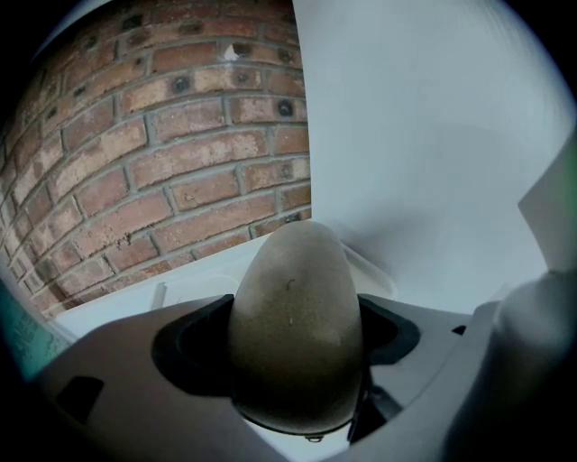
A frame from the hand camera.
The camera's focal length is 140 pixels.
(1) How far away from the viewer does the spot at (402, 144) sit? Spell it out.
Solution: Three inches
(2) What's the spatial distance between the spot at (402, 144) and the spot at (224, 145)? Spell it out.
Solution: Nine inches
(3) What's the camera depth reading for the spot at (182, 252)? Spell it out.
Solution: Eight inches
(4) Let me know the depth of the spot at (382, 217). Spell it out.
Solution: Five inches
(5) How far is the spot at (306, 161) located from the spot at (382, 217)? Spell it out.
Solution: Eight inches
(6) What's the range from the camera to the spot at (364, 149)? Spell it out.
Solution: Four inches
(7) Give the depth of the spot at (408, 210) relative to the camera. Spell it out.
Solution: Four inches
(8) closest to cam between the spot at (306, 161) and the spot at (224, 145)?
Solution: The spot at (224, 145)
